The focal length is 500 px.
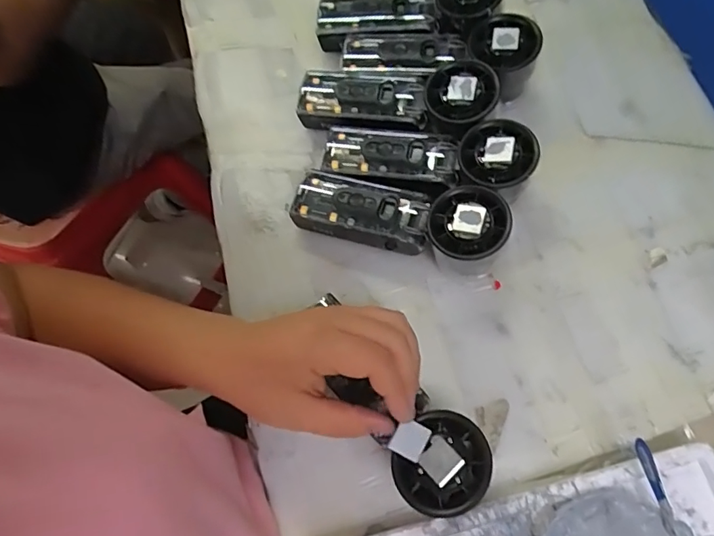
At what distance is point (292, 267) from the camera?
1.331 ft

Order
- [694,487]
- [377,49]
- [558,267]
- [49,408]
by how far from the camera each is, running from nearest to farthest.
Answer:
1. [49,408]
2. [694,487]
3. [558,267]
4. [377,49]

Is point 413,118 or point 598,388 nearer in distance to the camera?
point 598,388

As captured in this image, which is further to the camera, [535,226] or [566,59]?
[566,59]

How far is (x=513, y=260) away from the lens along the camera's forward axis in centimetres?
38.1

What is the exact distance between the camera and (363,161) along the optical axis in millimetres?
400

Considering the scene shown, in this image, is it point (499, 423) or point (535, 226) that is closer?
point (499, 423)

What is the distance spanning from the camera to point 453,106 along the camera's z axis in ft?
1.263

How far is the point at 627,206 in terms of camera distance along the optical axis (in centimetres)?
39.1

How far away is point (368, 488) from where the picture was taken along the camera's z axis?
344 mm

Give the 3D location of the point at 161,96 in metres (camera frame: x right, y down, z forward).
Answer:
(-0.300, -0.265, 0.805)

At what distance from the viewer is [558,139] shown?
16.58 inches

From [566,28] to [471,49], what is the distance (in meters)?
0.111

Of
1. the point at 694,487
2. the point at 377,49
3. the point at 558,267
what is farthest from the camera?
the point at 377,49

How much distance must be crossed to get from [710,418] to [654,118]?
0.253 m

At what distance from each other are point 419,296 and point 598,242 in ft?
0.492

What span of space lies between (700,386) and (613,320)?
0.074m

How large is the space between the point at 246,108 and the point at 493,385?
328mm

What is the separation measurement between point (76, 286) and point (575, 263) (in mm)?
369

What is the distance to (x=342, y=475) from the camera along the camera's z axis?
34.9 centimetres

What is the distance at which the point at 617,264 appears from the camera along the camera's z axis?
376 mm

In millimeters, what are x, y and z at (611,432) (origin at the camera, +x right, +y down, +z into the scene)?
(179, 116, 338)

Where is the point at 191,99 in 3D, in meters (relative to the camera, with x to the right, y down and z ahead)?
(-0.255, -0.262, 0.807)
